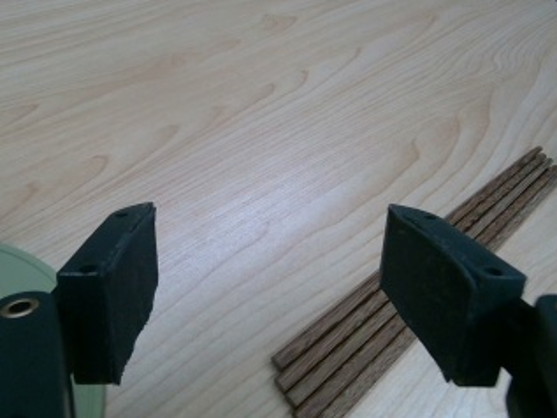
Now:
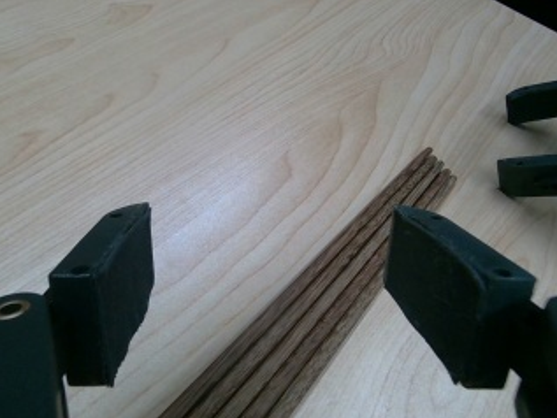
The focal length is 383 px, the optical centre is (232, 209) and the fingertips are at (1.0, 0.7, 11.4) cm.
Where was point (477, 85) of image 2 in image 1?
out of view
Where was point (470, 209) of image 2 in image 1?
out of view
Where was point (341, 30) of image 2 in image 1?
[456, 45]
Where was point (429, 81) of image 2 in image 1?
[538, 93]
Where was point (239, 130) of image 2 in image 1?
[376, 119]
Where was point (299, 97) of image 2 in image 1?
[422, 98]
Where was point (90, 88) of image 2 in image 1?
[257, 78]
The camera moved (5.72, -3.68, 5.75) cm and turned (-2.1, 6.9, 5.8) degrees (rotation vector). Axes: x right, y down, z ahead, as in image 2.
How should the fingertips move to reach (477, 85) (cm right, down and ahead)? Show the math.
Same point in image 1: out of view, so can't triangulate
Depth by eye ≈ 28.6 cm
Right of the camera ≈ 18.5 cm
Down from the camera ≈ -9.4 cm
Offset = (right, down, depth) - fingertips = (18.5, -9.4, 28.6) - (1.0, 0.7, 11.4) = (17.5, -10.1, 17.2) cm
Is that point where the fingertips would close? no
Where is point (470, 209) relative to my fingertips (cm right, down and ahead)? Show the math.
Same point in image 1: out of view, so can't triangulate
Depth by eye ≈ 21.5 cm
Right of the camera = (x - centre x) × depth / focal length = (470 - 232) × 21.5 / 383 = 13.4 cm
Down from the camera = (y - centre y) × depth / focal length = (209 - 209) × 21.5 / 383 = 0.0 cm
Offset = (right, down, depth) - fingertips = (13.4, 0.0, 21.5) - (1.0, 0.7, 11.4) = (12.4, -0.7, 10.1) cm
Is that point where the fingertips would close? no
